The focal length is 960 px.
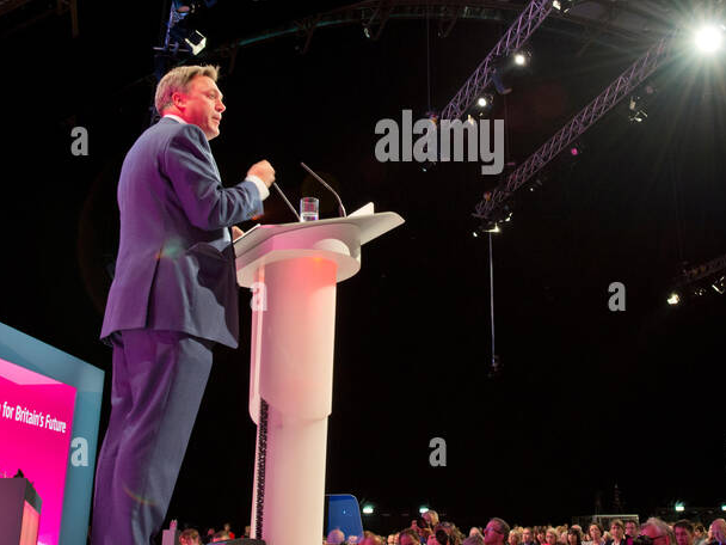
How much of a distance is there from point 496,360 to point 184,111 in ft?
41.6

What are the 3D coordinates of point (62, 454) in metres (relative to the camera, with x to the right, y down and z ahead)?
(-3.27, 1.98, 11.00)

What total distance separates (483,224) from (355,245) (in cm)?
1241

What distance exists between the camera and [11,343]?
31.9 ft

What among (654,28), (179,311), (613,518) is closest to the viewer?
(179,311)

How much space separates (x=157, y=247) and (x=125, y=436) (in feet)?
1.29

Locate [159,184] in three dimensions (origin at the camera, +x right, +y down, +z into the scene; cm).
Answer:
(-44, -19, 211)

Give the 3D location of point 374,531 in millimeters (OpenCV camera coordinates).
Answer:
(183, 3561, 13601)

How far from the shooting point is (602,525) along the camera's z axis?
37.5ft

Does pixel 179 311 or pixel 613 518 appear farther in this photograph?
pixel 613 518

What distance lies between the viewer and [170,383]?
2001mm

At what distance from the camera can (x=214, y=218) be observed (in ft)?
6.71

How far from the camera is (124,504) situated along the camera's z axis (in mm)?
1931

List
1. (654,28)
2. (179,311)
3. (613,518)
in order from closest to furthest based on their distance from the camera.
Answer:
(179,311)
(613,518)
(654,28)

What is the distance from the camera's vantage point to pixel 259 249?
2.36m

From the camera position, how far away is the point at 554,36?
14.9 metres

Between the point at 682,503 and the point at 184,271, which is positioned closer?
the point at 184,271

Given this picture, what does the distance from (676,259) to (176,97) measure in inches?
587

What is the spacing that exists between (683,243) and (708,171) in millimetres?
1314

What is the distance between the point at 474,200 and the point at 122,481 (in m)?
13.4

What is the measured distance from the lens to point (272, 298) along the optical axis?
2314 millimetres

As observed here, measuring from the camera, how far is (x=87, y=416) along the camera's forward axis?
1162cm

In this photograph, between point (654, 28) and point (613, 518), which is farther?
point (654, 28)
